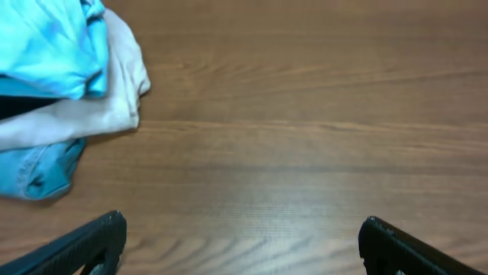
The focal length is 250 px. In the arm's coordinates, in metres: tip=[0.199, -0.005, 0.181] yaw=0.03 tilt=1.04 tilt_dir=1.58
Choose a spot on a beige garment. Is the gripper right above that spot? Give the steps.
Beige garment: pixel (100, 107)
Where the gripper would land: (235, 273)
Error right in the image ≈ -0.175 m
Error up in the image ≈ 0.178 m
Image right, in the arm's axes = (cos(yaw), sin(yaw)) = (cos(0.03), sin(0.03)) = (1.000, 0.030)
Image up, in the arm's axes = (-sin(yaw), cos(yaw)) = (-0.030, 1.000)
Move = error right * image right + error up * image up = -0.175 * (1.000, 0.030) + 0.178 * (-0.030, 1.000) = (-0.180, 0.173) m
Target = tip + move = (0.199, -0.005) + (-0.180, 0.173) = (0.019, 0.168) m
Distance to move = sqrt((-0.180)^2 + 0.173^2) = 0.250 m
Lined up (within 0.02 m)? 0.250 >= 0.02, so no
